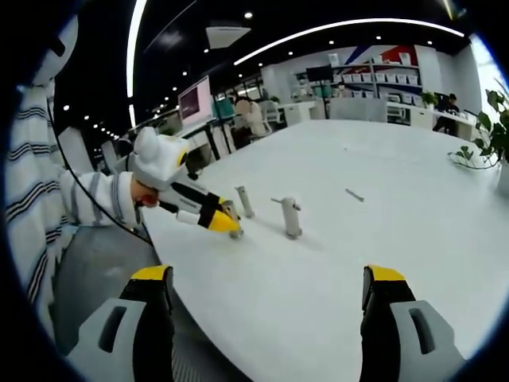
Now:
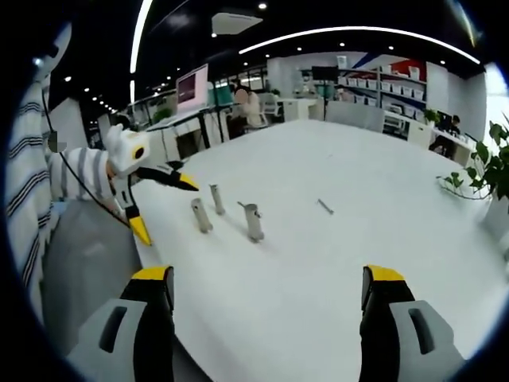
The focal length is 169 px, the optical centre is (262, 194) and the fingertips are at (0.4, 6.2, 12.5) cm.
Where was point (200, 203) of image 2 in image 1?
[231, 204]
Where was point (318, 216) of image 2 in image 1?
[350, 205]
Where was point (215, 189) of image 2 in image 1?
[243, 191]
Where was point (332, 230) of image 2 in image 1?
[365, 217]
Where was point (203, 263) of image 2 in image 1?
[239, 267]
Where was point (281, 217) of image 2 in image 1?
[314, 211]
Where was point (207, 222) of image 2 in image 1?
[237, 226]
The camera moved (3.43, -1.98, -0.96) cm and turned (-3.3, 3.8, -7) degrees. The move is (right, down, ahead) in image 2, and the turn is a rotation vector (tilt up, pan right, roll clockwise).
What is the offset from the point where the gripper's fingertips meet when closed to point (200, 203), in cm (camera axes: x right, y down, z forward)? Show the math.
In image 1: (231, 204)
Lens distortion: too large to triangulate
Depth by eye ≈ 26.1 cm
Right of the camera ≈ -10.2 cm
Down from the camera ≈ 1.5 cm
Offset = (right, down, depth) − fingertips = (-10.2, 1.5, 26.1) − (0.4, 6.2, 12.5) = (-10.6, -4.7, 13.6) cm
Would closing now pinch that exact spot? no
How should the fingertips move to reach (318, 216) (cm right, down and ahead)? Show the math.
In image 1: (350, 205)
Lens distortion: too large to triangulate
Depth by eye ≈ 29.8 cm
Right of the camera ≈ 10.2 cm
Down from the camera ≈ 4.1 cm
Offset = (right, down, depth) − fingertips = (10.2, 4.1, 29.8) − (0.4, 6.2, 12.5) = (9.8, -2.1, 17.3) cm
Would closing now pinch that exact spot? no
